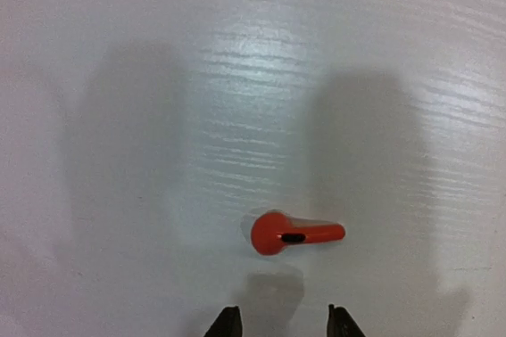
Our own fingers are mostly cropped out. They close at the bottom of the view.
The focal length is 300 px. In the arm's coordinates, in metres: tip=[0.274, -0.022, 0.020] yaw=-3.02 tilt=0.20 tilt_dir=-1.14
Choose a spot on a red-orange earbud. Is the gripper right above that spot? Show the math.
Red-orange earbud: at (290, 234)
Where the gripper would land: (287, 282)
Gap right in the image ≈ 0.001 m
Gap up in the image ≈ 0.025 m
Image right, in the arm's axes = (cos(yaw), sin(yaw)) = (cos(-3.02), sin(-3.02)) = (-0.993, -0.121)
Image up, in the arm's axes = (-sin(yaw), cos(yaw)) = (0.121, -0.993)
Move = gap right · image right + gap up · image up = 0.001 · (-0.993, -0.121) + 0.025 · (0.121, -0.993) = (0.002, -0.025) m
Goal = tip + move = (0.274, -0.022) + (0.002, -0.025) = (0.276, -0.047) m
Distance to move = √(0.002² + (-0.025)²) = 0.025 m
Lined up (within 0.02 m)? 0.025 ≥ 0.02, so no
